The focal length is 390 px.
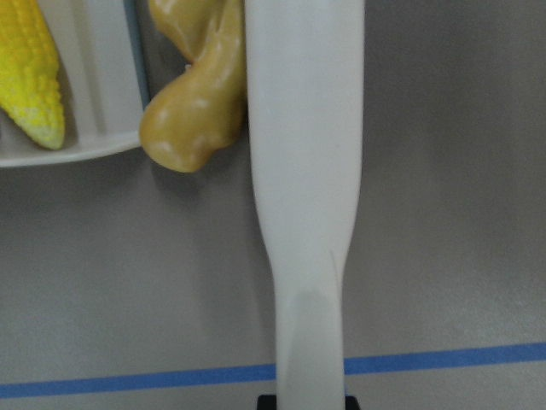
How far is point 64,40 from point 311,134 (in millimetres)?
152

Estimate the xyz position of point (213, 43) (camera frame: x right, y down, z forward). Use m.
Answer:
(-0.026, -0.068, 0.167)

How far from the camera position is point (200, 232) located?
0.213m

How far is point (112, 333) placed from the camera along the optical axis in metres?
0.235

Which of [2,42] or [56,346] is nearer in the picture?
[2,42]

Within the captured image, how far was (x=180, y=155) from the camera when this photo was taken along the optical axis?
180mm

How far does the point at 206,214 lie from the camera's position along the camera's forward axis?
210mm

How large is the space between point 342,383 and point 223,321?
0.106m

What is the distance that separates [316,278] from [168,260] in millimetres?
120

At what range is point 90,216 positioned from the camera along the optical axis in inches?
8.67

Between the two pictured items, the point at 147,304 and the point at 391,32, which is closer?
the point at 391,32

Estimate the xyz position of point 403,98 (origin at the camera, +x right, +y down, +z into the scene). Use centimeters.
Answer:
(6.1, -4.9, 18.5)

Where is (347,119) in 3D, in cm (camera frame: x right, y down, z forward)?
(2.3, -2.6, 12.2)

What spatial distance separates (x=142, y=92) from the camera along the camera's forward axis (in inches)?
7.78

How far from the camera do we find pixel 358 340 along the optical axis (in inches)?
8.40

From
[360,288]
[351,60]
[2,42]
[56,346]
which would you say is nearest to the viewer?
[351,60]

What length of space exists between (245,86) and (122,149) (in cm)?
7.3

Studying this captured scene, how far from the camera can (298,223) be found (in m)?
0.123

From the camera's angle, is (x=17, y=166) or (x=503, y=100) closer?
(x=503, y=100)

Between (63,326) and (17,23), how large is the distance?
0.553 feet

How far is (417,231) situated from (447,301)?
40 mm

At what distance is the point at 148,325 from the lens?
230 mm

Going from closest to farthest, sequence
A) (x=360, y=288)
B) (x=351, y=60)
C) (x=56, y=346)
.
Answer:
1. (x=351, y=60)
2. (x=360, y=288)
3. (x=56, y=346)
